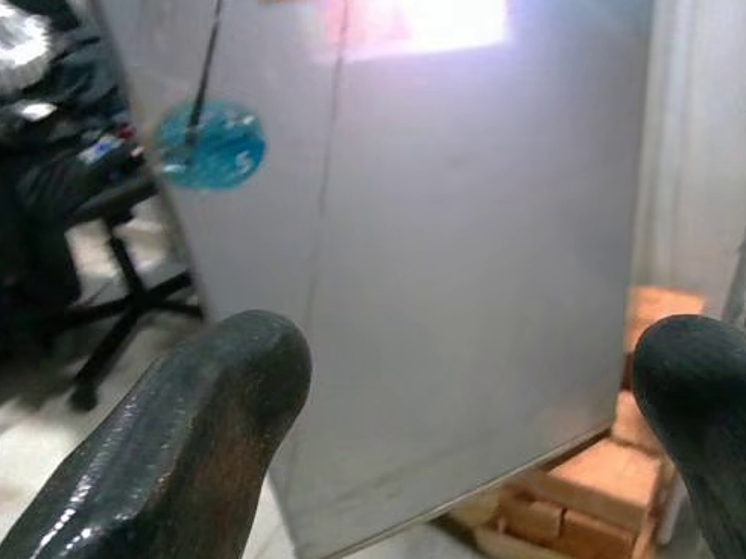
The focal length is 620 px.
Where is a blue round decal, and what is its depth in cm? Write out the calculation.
Location: (213, 155)
Edges: (157, 145), (266, 145)
Apparent span = 266 - 157 = 109 px
True span ≈ 7.3 cm
Depth = focal length × true span / apparent span = 620 × 7.3 / 109 = 41.5 cm
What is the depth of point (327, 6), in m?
0.42
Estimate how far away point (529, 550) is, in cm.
87.5
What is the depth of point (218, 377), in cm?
7.5
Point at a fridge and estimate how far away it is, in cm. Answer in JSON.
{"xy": [389, 131], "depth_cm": 49.4}
